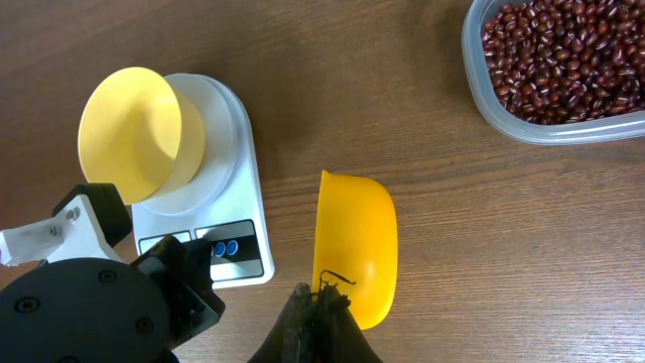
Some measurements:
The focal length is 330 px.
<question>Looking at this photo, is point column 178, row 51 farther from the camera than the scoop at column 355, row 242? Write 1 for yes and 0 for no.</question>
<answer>1</answer>
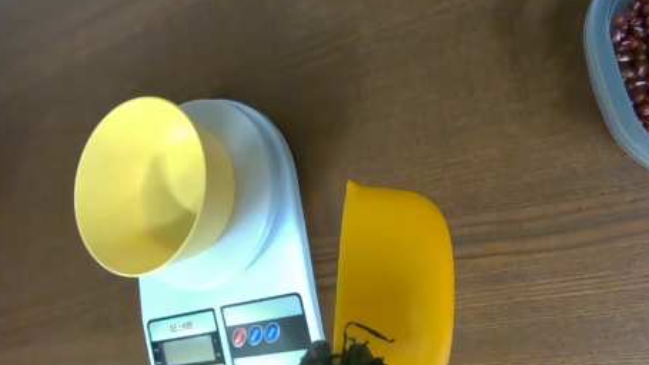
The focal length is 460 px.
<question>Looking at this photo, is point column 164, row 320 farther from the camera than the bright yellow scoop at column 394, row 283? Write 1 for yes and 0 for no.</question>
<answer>1</answer>
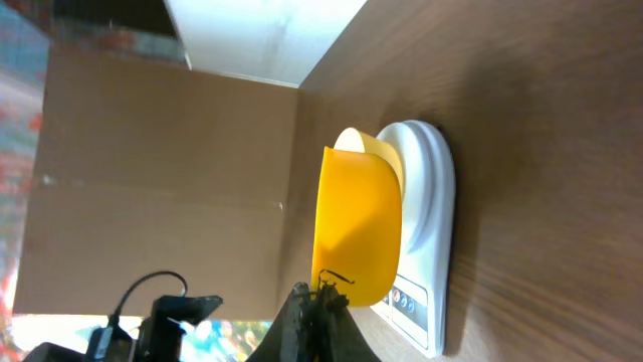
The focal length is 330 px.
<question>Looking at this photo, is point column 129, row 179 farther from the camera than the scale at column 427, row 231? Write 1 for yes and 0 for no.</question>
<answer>1</answer>
